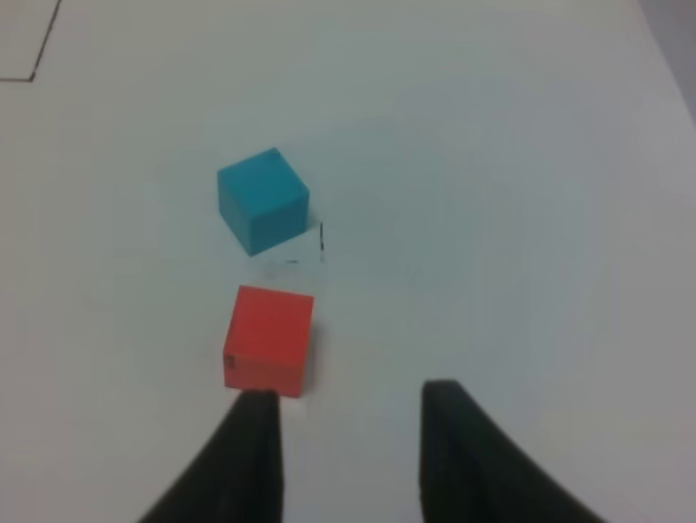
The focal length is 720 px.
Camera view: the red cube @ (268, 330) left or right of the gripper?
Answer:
left
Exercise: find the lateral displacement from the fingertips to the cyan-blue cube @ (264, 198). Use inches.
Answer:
1.0 in to the left
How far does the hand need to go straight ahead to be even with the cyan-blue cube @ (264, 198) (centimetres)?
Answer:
29.4 cm
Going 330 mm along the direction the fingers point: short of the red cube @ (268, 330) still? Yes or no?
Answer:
no
